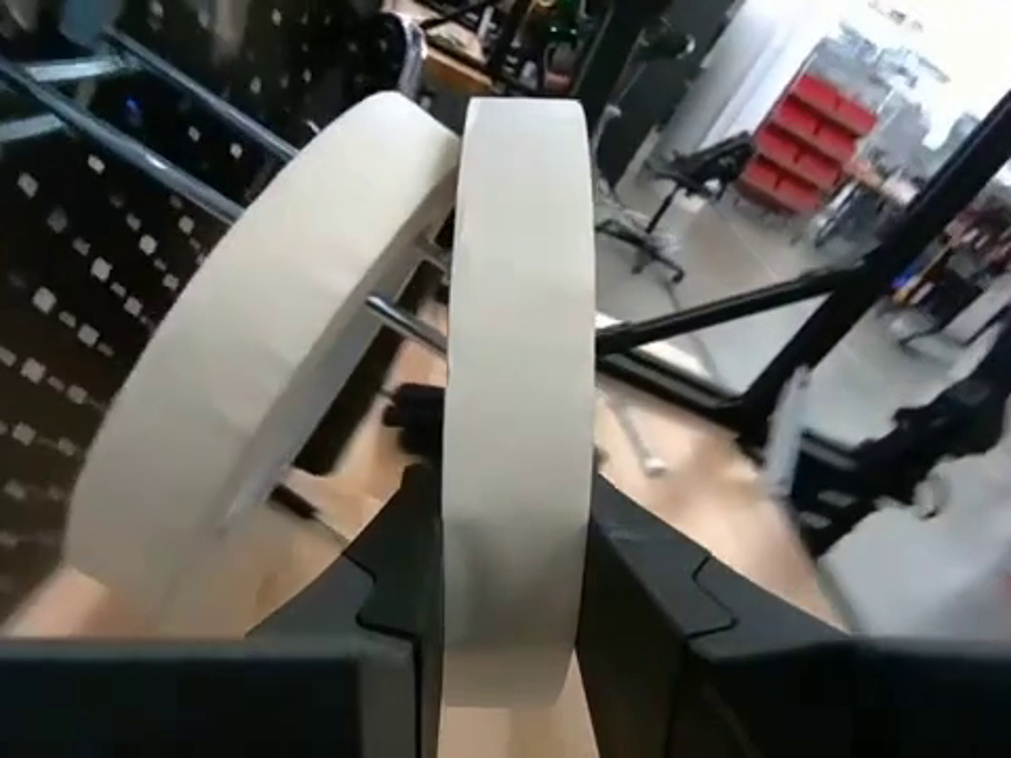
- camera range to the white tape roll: 0.087 m
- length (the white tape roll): 0.092 m
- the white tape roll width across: 0.019 m
